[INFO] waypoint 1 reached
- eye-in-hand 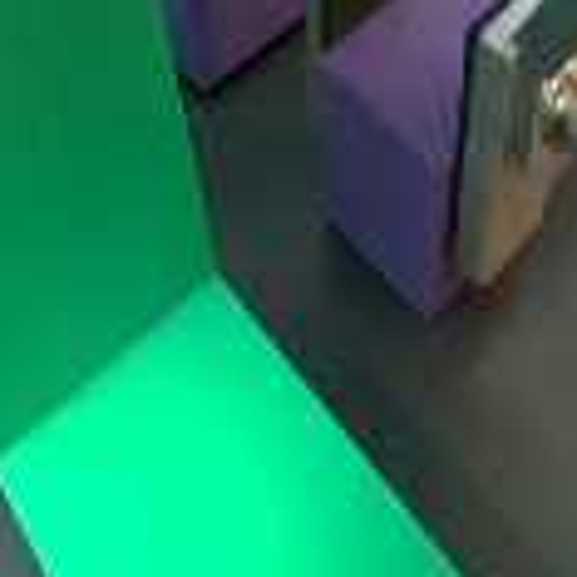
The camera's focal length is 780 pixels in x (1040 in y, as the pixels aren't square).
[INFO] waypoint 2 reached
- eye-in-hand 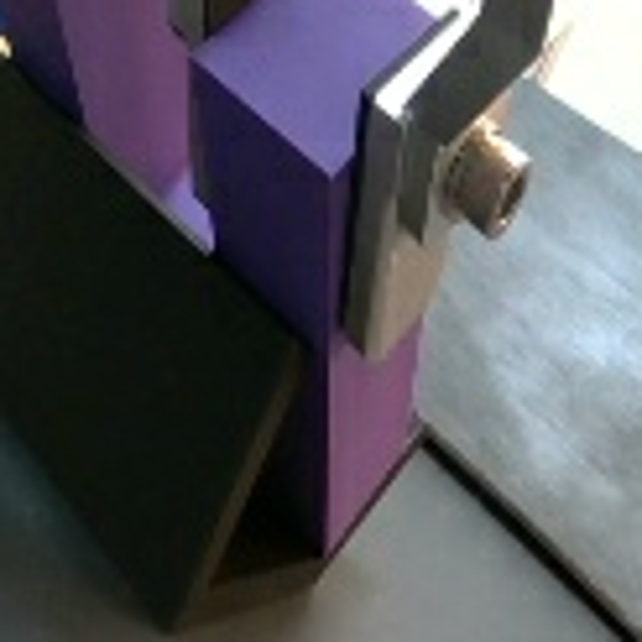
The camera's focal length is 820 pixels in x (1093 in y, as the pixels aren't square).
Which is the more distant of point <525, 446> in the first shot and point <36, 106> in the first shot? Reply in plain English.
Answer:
Point <525, 446> in the first shot lies farther out.
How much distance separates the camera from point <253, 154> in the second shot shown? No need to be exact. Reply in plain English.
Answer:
Estimated at 125 millimeters.
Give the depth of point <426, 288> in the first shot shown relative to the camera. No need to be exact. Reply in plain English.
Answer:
I'd say 142 millimeters.
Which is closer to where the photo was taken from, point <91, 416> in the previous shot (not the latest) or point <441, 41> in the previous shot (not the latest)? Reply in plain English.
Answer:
Point <91, 416> in the previous shot (not the latest) sits closer.
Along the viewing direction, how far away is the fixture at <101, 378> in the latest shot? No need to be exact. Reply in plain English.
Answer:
160 millimeters from the camera.
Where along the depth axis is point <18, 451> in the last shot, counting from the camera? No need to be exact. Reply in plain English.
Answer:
166 millimeters from the camera.
